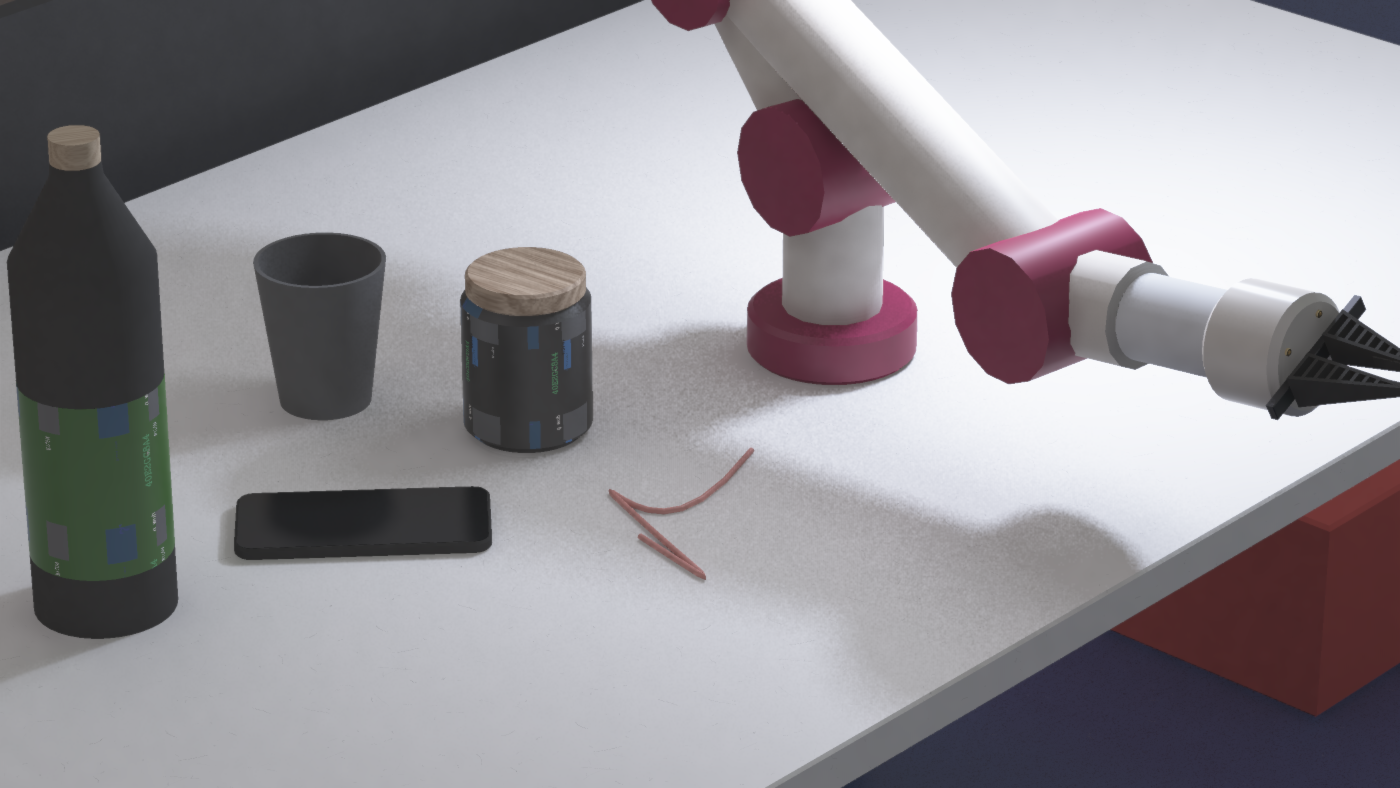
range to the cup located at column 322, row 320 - 2.85 meters
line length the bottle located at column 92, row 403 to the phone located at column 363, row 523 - 0.25 meters
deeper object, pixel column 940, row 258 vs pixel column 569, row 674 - pixel column 940, row 258
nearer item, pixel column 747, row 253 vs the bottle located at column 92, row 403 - the bottle located at column 92, row 403
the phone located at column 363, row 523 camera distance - 2.74 meters
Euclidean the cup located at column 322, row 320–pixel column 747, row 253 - 0.40 meters
